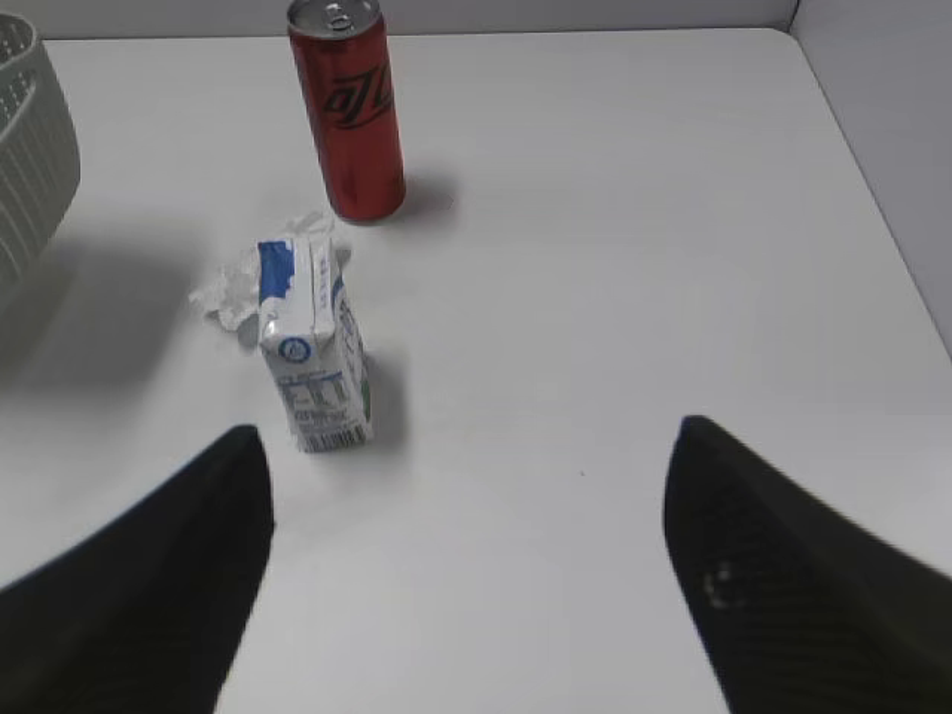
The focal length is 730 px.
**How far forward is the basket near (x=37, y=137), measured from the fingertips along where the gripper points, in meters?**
0.282 m

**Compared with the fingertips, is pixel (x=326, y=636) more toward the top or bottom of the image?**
bottom

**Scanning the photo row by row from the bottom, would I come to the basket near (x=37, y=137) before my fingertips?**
no

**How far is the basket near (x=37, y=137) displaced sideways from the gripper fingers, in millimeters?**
left by 212 mm

